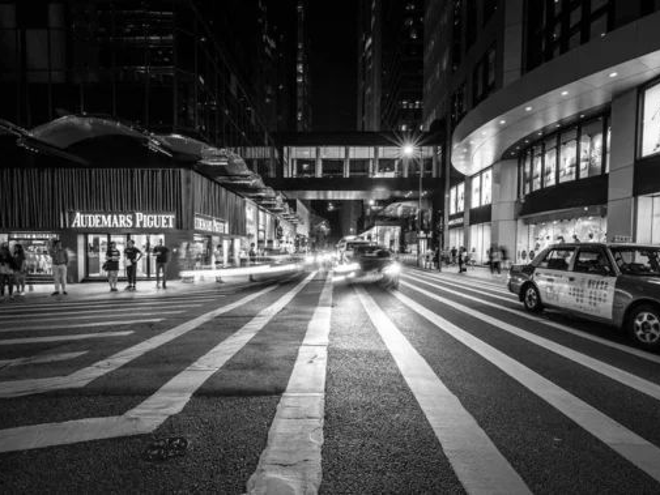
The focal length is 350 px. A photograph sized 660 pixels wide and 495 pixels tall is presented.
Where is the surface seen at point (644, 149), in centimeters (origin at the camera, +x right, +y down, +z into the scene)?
(1442, -449, 1629)

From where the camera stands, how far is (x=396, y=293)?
13030mm

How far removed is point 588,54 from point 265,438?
19.9 m

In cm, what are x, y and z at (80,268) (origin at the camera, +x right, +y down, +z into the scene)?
(-1269, 107, 1753)

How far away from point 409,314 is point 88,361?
6.74 metres

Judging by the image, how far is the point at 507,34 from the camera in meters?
26.1

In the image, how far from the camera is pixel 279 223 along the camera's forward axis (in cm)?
5103

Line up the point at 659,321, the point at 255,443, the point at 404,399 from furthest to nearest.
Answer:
the point at 659,321, the point at 404,399, the point at 255,443

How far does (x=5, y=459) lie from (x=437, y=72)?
56432mm

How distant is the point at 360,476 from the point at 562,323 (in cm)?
750

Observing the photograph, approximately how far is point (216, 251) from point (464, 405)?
1708 cm

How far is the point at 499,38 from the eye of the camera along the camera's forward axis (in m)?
27.1

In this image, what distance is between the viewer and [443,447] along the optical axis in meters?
2.85

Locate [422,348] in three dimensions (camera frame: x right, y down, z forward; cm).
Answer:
(153, 167, 582)

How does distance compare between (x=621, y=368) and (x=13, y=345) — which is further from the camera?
(x=13, y=345)

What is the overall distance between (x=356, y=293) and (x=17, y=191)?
17985 millimetres

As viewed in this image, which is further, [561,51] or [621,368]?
[561,51]

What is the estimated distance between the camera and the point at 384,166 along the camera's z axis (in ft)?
155

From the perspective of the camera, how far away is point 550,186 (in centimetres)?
2386

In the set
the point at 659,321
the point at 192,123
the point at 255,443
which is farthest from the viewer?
the point at 192,123

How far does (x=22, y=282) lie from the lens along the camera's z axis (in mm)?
13014

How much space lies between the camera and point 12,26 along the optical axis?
17.7 meters
